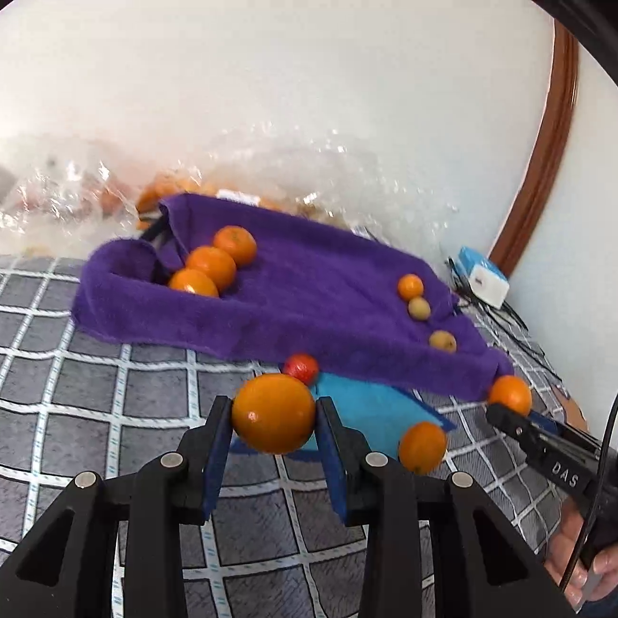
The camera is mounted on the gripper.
Edge to edge, the orange at pixel 273,408 spans 3 cm.
From the viewpoint of this photo, the small red fruit at pixel 300,365 is 17 cm away.
In the comparison between the purple towel and the orange at pixel 273,408, the closer to the camera is the orange.
